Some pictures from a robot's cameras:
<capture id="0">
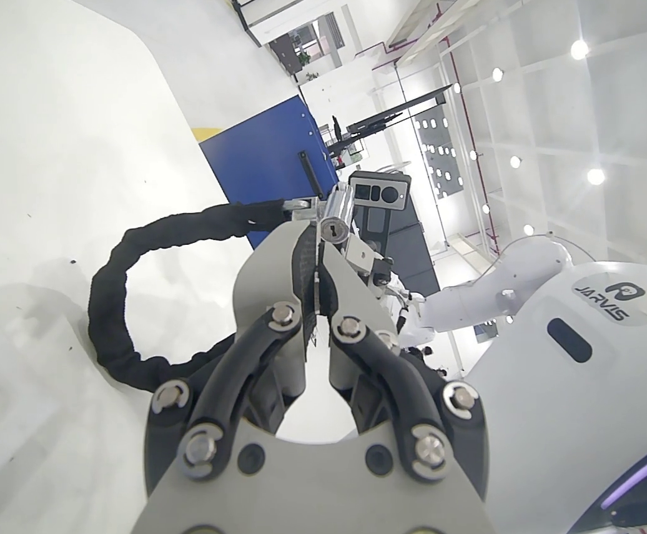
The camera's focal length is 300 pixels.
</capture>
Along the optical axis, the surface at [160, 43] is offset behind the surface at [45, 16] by 1636mm.
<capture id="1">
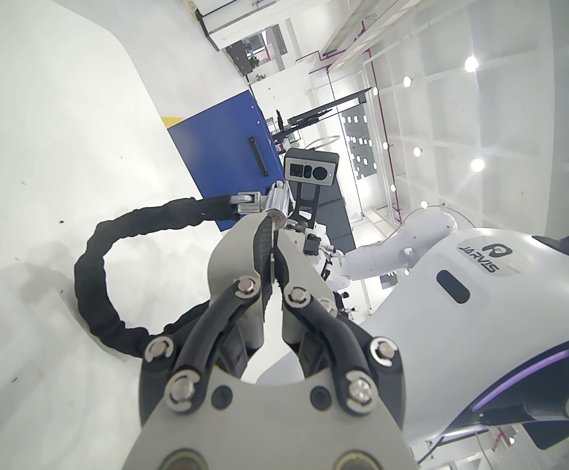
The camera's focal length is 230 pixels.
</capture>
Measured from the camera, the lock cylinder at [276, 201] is 161mm away.
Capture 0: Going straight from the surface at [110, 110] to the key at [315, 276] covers 407mm.
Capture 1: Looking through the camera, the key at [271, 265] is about 120mm away.
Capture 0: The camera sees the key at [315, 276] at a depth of 129mm.
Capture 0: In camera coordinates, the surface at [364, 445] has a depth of 64mm.
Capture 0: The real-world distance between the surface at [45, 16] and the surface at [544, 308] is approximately 704mm.
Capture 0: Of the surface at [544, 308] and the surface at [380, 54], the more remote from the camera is the surface at [380, 54].
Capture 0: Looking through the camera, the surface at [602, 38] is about 3342mm away.
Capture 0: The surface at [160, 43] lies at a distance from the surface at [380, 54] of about 6112mm.
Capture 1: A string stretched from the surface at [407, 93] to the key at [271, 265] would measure 7072mm.
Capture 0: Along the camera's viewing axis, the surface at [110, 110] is 355mm out.
